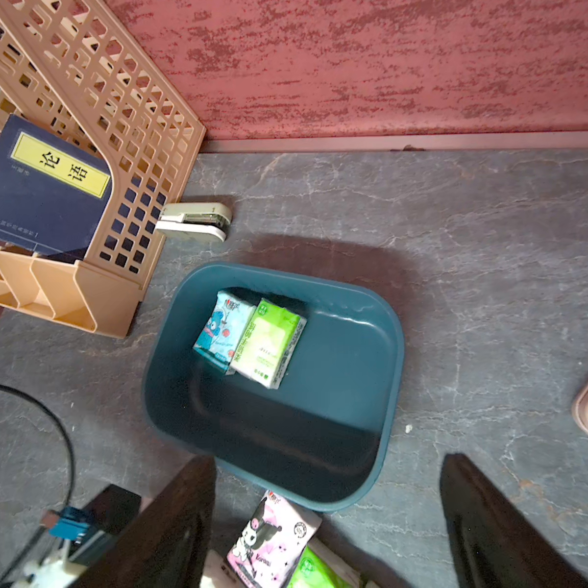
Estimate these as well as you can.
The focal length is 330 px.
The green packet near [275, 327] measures 5.4 centimeters across.
